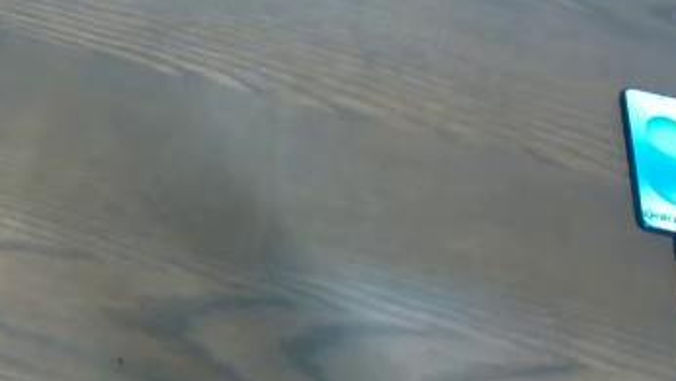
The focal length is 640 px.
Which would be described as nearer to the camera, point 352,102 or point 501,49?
point 352,102

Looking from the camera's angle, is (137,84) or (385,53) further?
(385,53)

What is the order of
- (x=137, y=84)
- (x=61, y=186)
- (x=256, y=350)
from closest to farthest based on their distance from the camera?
(x=256, y=350) → (x=61, y=186) → (x=137, y=84)

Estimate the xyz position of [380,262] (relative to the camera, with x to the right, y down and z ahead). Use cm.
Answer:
(3.0, 5.4, 47.7)

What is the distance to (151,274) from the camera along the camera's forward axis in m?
0.429

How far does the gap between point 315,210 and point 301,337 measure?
0.104m

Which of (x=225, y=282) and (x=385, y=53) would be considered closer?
(x=225, y=282)

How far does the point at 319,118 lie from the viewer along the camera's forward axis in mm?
540

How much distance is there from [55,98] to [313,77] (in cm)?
21.6

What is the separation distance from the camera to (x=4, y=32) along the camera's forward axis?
1.690 ft

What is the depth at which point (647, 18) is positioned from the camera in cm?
71.7

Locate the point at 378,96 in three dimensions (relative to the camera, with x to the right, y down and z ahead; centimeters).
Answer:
(3.3, -8.1, 56.8)

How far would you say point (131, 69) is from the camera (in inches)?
20.62

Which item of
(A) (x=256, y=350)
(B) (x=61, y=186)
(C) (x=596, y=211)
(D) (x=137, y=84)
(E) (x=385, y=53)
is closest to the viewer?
(A) (x=256, y=350)

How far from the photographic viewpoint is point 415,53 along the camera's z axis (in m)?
0.609

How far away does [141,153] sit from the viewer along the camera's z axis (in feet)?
1.577

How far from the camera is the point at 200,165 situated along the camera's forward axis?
487 mm

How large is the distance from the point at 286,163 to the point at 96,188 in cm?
14.7

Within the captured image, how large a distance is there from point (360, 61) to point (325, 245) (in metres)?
0.196

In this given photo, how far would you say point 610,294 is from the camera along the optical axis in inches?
20.02

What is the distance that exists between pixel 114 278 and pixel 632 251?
40.7cm

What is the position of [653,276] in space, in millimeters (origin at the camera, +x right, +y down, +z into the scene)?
(249, 70, 528)

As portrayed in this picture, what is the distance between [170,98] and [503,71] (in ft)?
1.018
